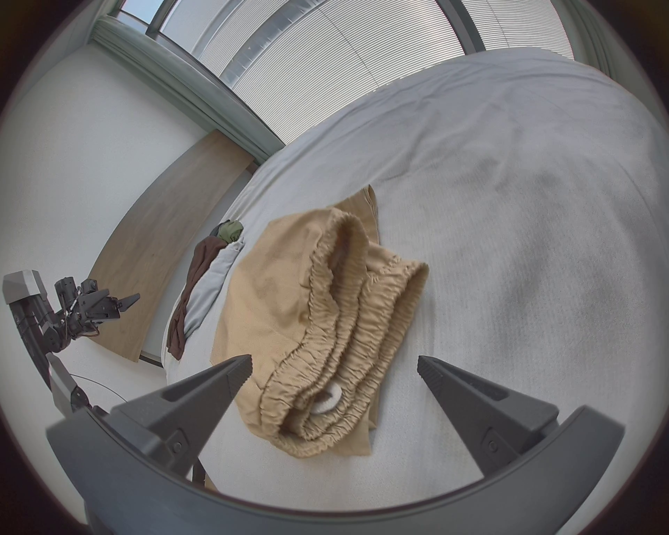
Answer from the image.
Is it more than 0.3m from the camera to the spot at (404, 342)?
Nope.
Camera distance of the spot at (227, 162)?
1.05m.
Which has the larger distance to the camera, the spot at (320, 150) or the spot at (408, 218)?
The spot at (320, 150).
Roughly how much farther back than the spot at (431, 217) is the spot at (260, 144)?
0.95m.
